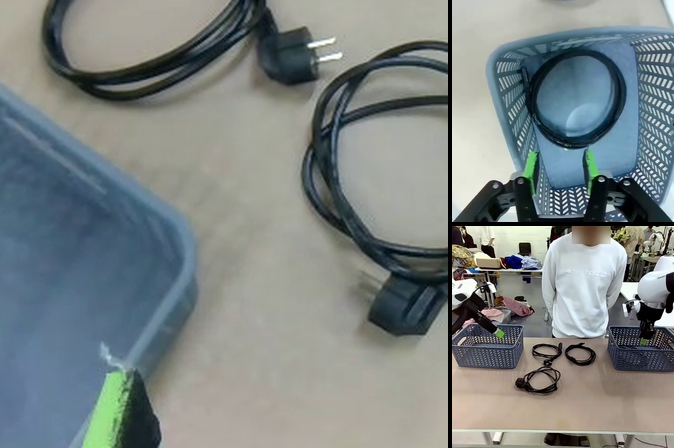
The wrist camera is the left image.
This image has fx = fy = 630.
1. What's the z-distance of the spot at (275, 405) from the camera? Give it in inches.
roughly 14.9 in
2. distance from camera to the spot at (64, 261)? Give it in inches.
roughly 15.9 in
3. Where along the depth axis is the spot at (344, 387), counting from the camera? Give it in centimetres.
roughly 37.7 cm
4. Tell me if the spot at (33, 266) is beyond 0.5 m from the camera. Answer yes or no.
no
